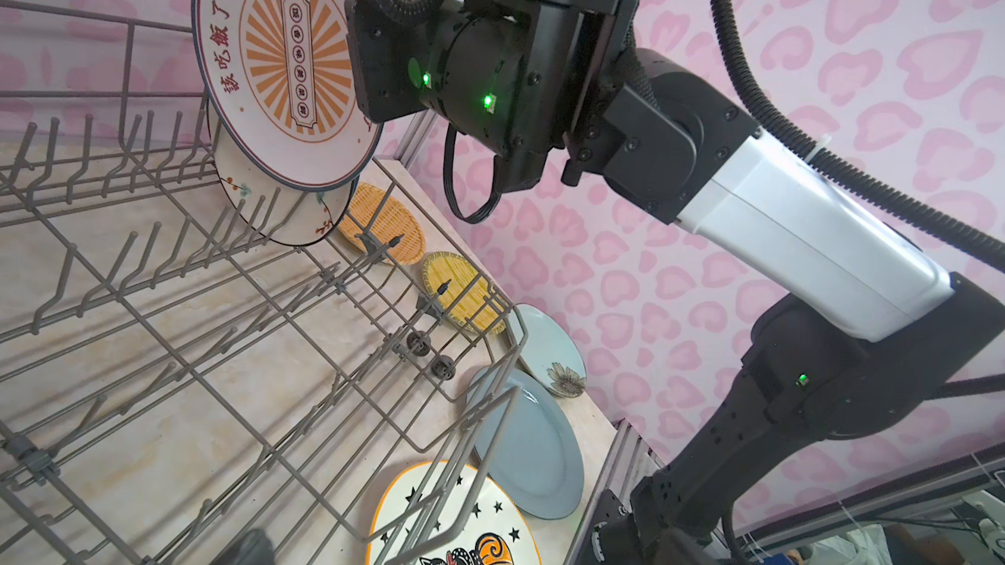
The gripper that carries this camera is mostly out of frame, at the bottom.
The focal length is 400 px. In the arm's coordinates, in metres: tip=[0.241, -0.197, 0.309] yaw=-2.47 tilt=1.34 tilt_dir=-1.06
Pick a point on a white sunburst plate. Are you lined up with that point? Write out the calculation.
White sunburst plate: pixel (280, 73)
Spot straight below the gripper: below the image
Offset right in the image: about -0.137 m
Offset up in the image: about 0.379 m
Image right, in the arm's axes = (cos(yaw), sin(yaw)) = (cos(-2.47), sin(-2.47)) = (-0.783, -0.622)
Image up, in the arm's axes = (-sin(yaw), cos(yaw)) = (0.622, -0.783)
Move = offset right * image right + offset up * image up = -0.137 * (-0.783, -0.622) + 0.379 * (0.622, -0.783) = (0.343, -0.212) m
Target = tip + move = (0.241, -0.197) + (0.343, -0.212) = (0.584, -0.409) m
Length of the move = sqrt(0.343^2 + (-0.212)^2) = 0.403 m
Lined up (within 0.02 m)? 0.403 >= 0.02, so no
